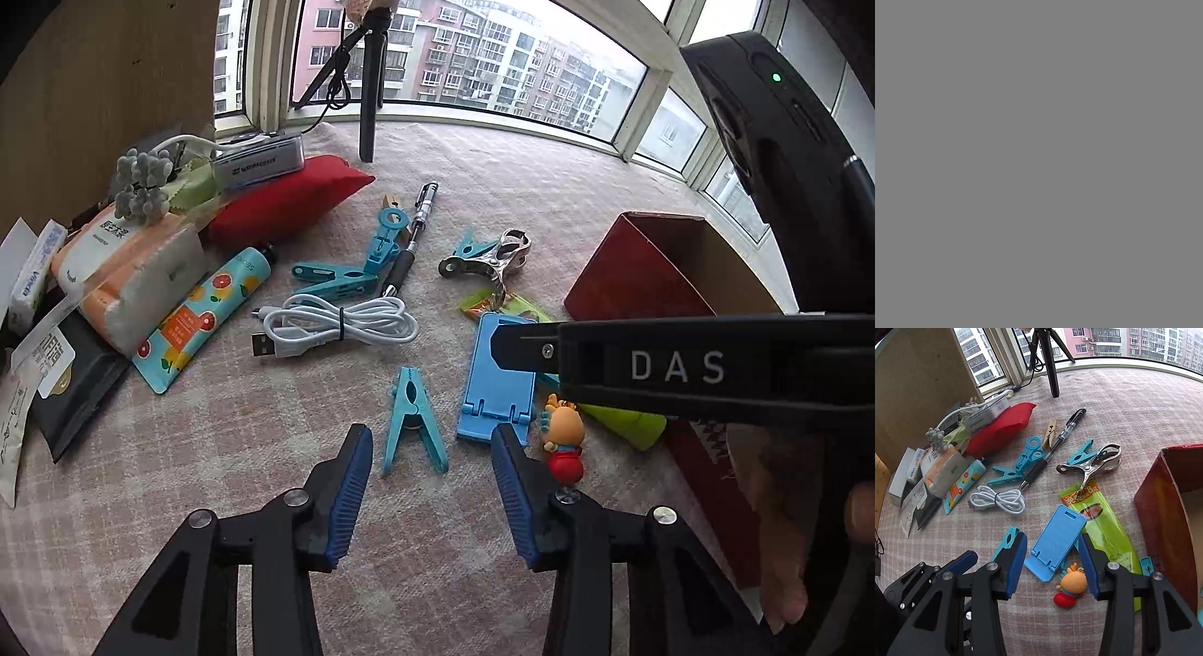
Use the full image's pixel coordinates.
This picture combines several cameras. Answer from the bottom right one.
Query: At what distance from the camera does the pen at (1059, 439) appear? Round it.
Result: Approximately 21cm
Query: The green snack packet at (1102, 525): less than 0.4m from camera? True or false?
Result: True
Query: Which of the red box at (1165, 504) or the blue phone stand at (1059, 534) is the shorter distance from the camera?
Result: The red box
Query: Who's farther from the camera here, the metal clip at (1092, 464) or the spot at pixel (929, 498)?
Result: The spot at pixel (929, 498)
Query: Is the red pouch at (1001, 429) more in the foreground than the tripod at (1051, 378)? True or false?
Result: True
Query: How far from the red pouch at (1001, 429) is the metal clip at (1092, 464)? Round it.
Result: Approximately 13cm
